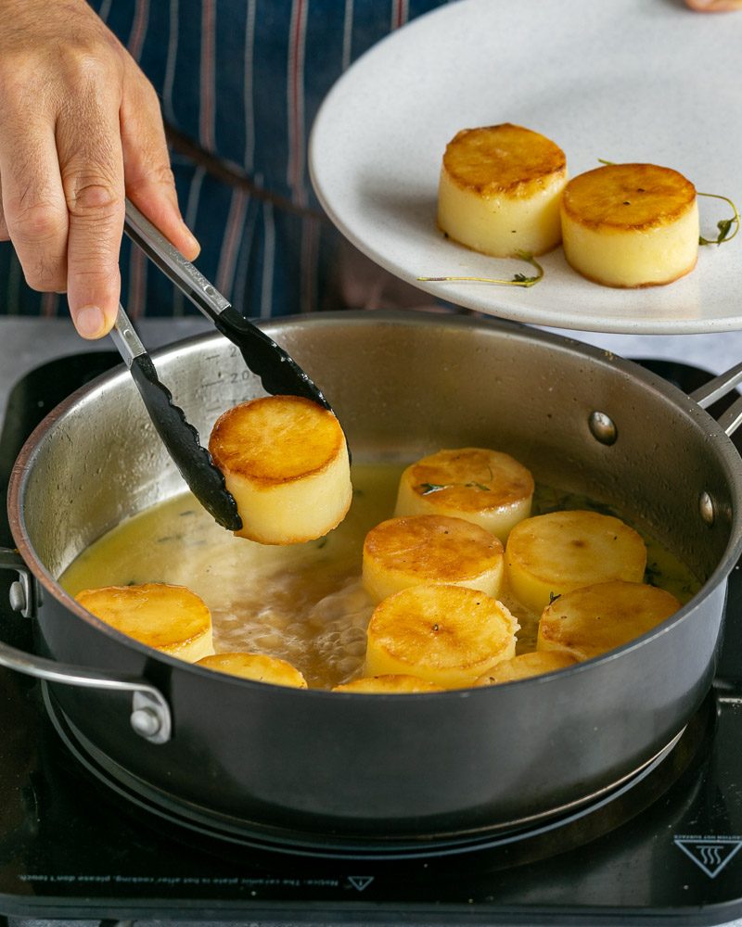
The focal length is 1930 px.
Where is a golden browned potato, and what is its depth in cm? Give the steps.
Location: (440, 634)
Edges: (367, 638), (518, 628)
Span in pixels = √((518 − 367)² + (638 − 628)²) = 151 px
Physical span ≈ 5.4 cm
Distance from the camera = focal length × physical span / span in pixels = 1930 × 5.4 / 151 = 69.0 cm
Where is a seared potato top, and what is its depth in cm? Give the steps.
Location: (628, 196)
Edges: (562, 199), (695, 194)
Span in pixels = √((695 − 562)² + (199 − 194)²) = 133 px
Physical span ≈ 5.2 cm
Distance from the camera = focal length × physical span / span in pixels = 1930 × 5.2 / 133 = 75.5 cm
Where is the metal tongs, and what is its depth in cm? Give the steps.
Location: (160, 395)
Edges: (127, 200), (238, 528)
Span in pixels = √((238 − 127)² + (528 − 200)²) = 346 px
Physical span ≈ 13.0 cm
Distance from the camera = focal length × physical span / span in pixels = 1930 × 13.0 / 346 = 72.5 cm
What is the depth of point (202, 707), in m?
0.62
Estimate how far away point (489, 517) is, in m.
0.79
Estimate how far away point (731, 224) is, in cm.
76.3
